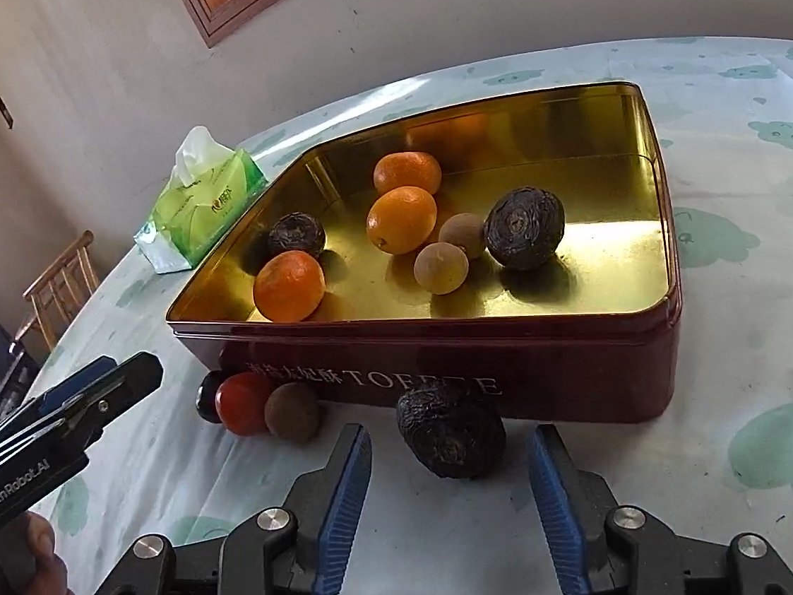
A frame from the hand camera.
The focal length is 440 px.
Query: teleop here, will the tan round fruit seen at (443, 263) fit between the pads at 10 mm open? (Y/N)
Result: N
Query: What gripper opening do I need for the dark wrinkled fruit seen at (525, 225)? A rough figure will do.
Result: 39 mm
